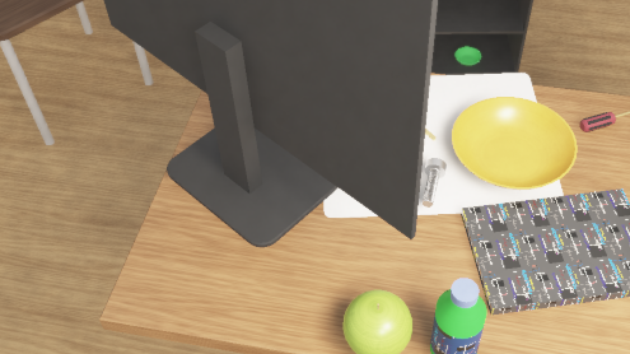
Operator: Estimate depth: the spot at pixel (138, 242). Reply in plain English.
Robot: Around 106.0 cm.
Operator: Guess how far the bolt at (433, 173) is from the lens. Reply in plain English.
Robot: It's about 108.4 cm away.
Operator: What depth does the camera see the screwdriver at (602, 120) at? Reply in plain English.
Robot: The depth is 113.9 cm.
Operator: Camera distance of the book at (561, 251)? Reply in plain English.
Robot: Approximately 100.1 cm.
